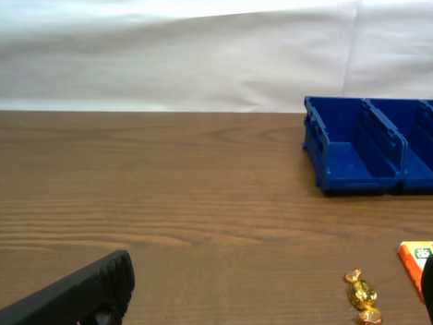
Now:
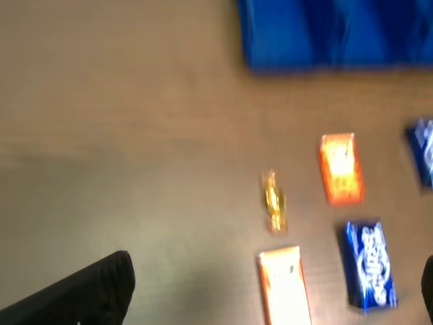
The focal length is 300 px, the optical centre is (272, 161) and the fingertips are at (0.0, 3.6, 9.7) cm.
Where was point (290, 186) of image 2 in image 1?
[377, 288]
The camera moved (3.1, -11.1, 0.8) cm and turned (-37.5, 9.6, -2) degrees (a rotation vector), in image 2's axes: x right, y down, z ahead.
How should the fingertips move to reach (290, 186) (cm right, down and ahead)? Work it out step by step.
In image 1: (377, 288)
Lens distortion: small
With the camera's turn undone = (377, 288) rotated by (37.5, -9.6, 2) degrees = (317, 84)
Disparity in y = 84 - 186 = -102 px
Pixels from centre = 84 - 161 = -77 px
Depth = (focal length * move down - pixels from centre * move ahead) / disparity = (300 * (-11.1) - (-77) * 0.8) / (-102) = (-3330 - (-61.6)) / (-102) = -3268.4 / (-102) = 32.0 cm
Right of the camera = (x - centre x) * depth / focal length = (290 - 272) * 32.0 / 300 = 1.9 cm
Down from the camera = (y - centre y) * depth / focal length = (186 - 161) * 32.0 / 300 = 2.7 cm
From the fingertips = (right, down, depth) - fingertips = (1.9, 2.7, 32.0) - (0.0, 3.6, 9.7) = (1.9, -0.9, 22.3) cm
Is that point where the fingertips would close? no
